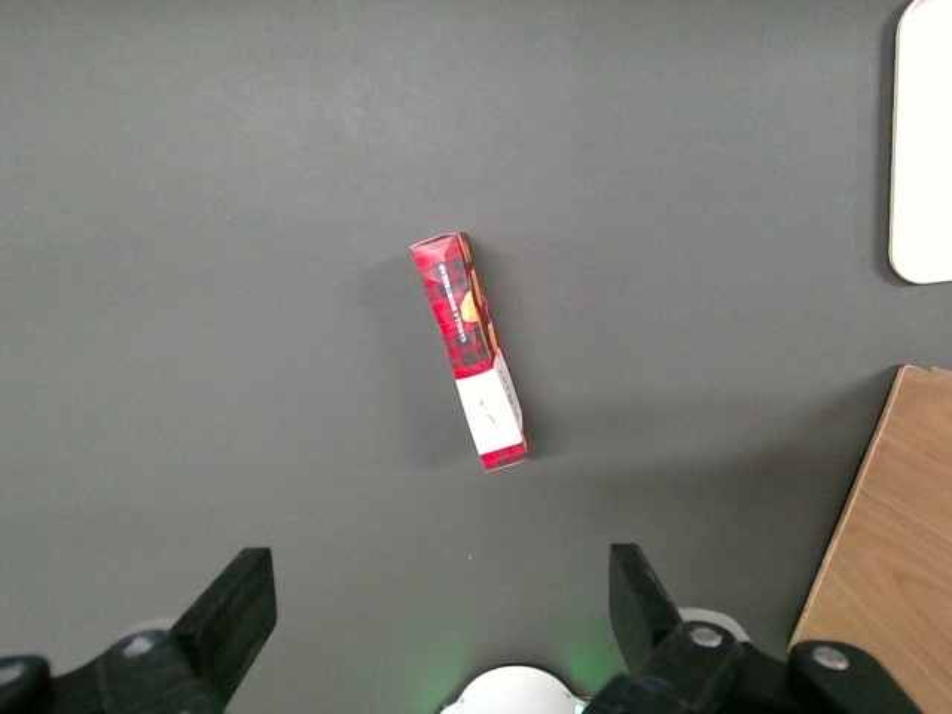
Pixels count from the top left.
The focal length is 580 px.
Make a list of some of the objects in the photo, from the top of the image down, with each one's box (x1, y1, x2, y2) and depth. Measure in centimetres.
red and white box: [411, 234, 528, 470], 48.2 cm
wooden board: [793, 366, 952, 714], 52.2 cm

